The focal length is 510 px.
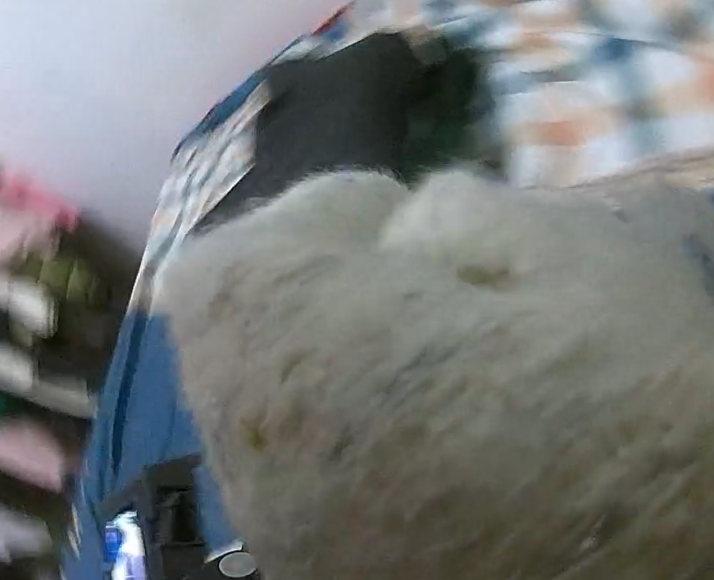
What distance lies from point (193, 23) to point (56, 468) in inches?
62.54

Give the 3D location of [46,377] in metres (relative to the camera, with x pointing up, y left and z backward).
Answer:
(-0.289, 1.143, -1.603)

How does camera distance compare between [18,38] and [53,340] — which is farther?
[53,340]

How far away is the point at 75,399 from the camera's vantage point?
1668mm

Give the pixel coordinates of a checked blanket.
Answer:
(664, 26)

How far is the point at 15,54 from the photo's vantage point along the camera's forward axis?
1.240 meters

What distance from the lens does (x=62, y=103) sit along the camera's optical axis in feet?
4.592

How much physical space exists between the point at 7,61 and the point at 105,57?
0.389 meters

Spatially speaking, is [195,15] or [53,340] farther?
[53,340]

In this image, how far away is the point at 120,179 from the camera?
1658 mm

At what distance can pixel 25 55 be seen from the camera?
124.8cm

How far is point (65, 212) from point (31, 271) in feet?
0.957

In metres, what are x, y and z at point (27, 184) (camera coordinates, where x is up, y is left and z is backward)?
(0.448, 1.271, -1.653)

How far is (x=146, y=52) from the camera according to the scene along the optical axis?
1.283 metres

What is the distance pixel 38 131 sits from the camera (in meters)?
1.475

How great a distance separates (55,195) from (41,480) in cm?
108.2

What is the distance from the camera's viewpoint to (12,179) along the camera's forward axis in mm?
1634
